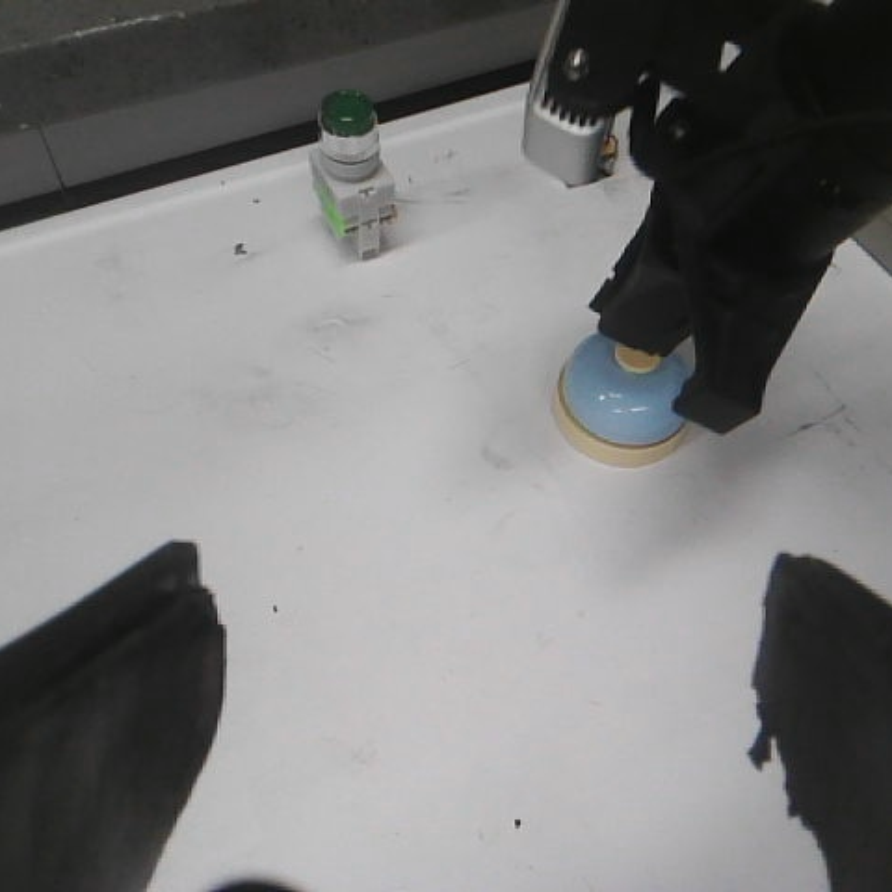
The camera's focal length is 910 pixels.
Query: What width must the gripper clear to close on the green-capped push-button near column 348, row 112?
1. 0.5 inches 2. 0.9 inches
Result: 2
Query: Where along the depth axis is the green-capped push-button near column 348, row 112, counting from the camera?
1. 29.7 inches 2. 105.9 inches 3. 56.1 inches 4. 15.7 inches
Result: 4
